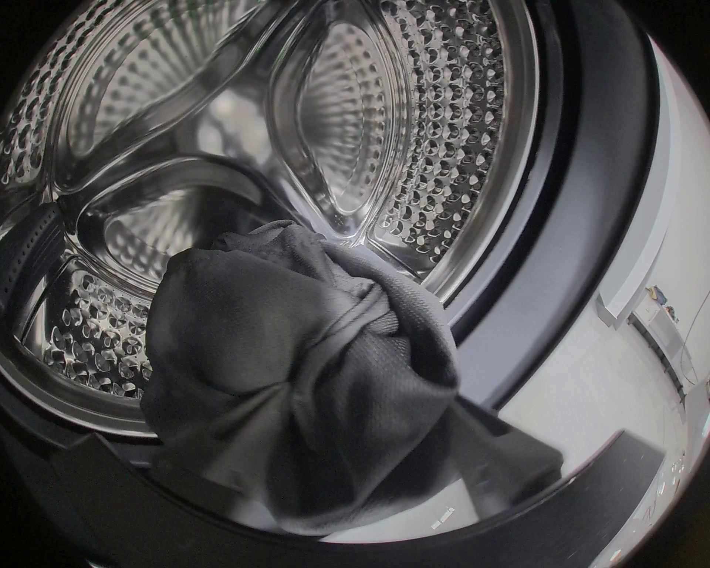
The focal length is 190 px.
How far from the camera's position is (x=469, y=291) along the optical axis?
0.125 meters

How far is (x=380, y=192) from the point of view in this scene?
0.323 metres

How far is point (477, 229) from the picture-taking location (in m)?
0.128

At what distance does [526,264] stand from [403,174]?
254 mm

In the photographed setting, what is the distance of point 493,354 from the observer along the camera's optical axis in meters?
0.103

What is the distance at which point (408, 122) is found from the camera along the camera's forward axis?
24.0cm

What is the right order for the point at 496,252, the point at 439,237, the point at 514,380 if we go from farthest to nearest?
the point at 439,237 > the point at 496,252 > the point at 514,380

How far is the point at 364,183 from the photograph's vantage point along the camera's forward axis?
32.1 centimetres

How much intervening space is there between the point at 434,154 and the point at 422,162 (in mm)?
25

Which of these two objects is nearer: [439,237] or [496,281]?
[496,281]

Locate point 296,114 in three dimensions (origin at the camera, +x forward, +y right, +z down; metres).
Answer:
(0.173, -0.067, -0.198)

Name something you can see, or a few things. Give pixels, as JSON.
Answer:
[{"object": "dark seal", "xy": [584, 185]}, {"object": "garment", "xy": [296, 369]}, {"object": "drum", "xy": [334, 147]}]

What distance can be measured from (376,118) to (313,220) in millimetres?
215

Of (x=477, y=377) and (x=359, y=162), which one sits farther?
(x=359, y=162)

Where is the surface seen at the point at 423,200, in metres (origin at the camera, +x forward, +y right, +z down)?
(0.265, 0.103, -0.126)

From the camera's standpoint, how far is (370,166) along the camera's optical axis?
31.4cm

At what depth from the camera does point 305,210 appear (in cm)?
25.9

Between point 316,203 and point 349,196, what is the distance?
0.071 meters
